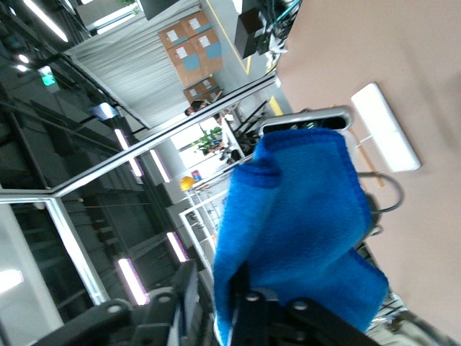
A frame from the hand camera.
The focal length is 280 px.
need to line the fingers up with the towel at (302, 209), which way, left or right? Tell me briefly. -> To bring the tool in line with the towel at (302, 209), nudge it right.
